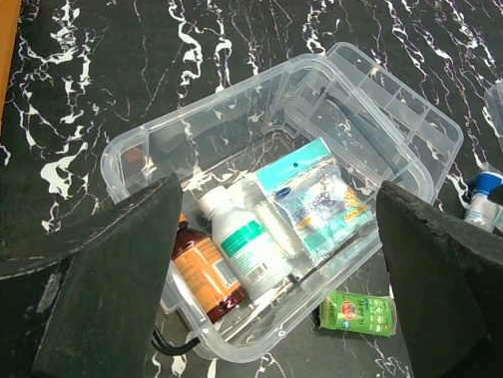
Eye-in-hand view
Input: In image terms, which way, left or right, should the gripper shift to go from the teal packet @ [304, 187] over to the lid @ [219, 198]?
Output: Left
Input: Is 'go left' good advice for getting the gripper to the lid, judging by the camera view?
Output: Yes
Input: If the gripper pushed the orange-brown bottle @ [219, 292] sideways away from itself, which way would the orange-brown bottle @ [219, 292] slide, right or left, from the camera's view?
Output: Left
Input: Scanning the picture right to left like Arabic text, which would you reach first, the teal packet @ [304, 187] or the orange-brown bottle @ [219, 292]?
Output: The teal packet
